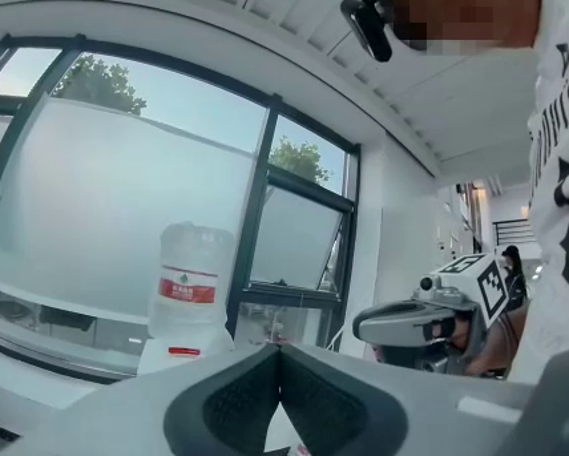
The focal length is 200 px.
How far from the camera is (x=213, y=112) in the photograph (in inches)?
51.90

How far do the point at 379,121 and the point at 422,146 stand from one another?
0.71 metres

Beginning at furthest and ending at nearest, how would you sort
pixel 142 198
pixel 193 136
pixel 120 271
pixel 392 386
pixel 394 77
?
pixel 394 77
pixel 193 136
pixel 142 198
pixel 120 271
pixel 392 386

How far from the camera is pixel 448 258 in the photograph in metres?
1.18

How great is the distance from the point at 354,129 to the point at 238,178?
1.22m

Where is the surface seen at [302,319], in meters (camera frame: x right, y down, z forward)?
(0.157, 0.780, 1.596)

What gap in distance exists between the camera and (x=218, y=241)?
671mm

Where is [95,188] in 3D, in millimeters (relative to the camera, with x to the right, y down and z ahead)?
(-1096, -261, 901)

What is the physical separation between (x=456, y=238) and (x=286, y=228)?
53.49 inches

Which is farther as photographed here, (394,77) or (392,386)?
(394,77)

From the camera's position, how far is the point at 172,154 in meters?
1.15

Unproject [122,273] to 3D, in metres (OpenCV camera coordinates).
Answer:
(-0.917, 0.239, 0.929)

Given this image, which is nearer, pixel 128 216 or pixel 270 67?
pixel 128 216

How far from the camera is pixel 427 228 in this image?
3.789 feet

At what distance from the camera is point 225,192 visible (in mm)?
1284

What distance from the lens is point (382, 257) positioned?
139.8cm

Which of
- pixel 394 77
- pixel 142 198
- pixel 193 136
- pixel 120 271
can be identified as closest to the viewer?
pixel 120 271

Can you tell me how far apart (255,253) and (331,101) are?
54.59 inches

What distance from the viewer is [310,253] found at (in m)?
1.65

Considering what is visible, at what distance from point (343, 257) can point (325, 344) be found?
777 mm

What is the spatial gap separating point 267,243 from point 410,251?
0.99 m

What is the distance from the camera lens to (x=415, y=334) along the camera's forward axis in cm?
16.0

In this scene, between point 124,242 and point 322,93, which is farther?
point 322,93
